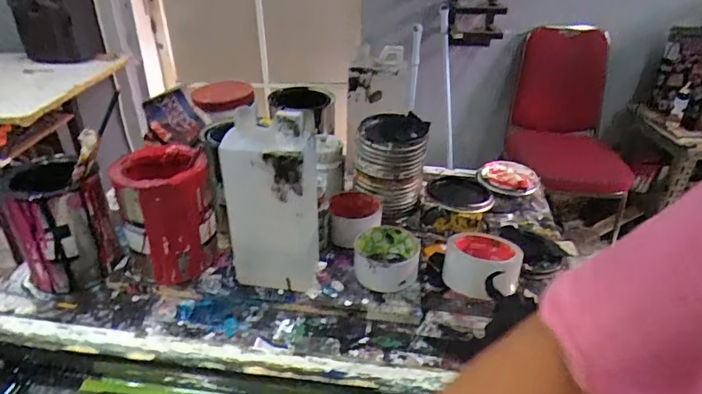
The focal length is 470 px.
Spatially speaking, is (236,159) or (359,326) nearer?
(236,159)

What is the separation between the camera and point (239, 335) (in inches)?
21.44

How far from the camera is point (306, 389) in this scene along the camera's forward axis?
0.461 meters

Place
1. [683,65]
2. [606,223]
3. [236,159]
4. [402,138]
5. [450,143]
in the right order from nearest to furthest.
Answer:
[236,159] → [402,138] → [683,65] → [606,223] → [450,143]

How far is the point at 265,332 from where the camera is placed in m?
0.549

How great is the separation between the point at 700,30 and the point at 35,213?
2357mm

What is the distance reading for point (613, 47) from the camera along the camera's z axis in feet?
7.323

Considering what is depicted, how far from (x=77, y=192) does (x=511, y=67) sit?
6.971 feet

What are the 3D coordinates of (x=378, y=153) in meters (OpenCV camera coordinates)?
(0.038, -0.061, 0.664)

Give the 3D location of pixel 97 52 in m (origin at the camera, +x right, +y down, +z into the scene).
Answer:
(-0.977, -0.558, 1.824)

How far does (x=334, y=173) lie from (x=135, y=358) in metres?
0.384

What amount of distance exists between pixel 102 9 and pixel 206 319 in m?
1.633

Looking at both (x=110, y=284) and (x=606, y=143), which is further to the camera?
(x=606, y=143)

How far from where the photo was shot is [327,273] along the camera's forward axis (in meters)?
0.621

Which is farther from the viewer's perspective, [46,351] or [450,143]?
[450,143]

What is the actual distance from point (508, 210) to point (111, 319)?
0.603 meters

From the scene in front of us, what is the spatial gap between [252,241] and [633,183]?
6.100 ft

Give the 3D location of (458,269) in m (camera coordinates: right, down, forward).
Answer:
(0.133, 0.089, 0.585)

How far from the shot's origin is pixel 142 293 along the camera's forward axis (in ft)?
1.965

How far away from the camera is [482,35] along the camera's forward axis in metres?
1.809

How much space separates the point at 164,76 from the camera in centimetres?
212.6

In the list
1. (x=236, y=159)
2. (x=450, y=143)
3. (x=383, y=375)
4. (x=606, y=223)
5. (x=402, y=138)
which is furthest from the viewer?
(x=450, y=143)

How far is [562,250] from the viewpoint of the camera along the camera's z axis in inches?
27.06
